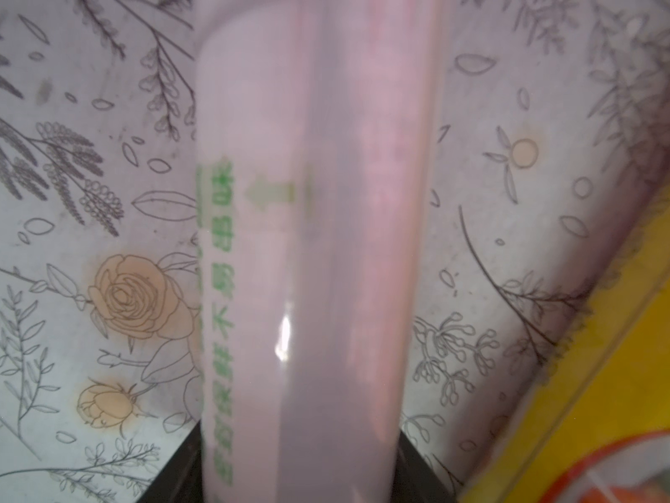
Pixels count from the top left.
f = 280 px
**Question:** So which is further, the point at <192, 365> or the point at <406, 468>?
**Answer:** point at <192, 365>

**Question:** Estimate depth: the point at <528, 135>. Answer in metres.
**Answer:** 0.094

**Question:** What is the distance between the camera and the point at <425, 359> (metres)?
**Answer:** 0.101

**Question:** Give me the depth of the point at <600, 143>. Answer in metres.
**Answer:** 0.097

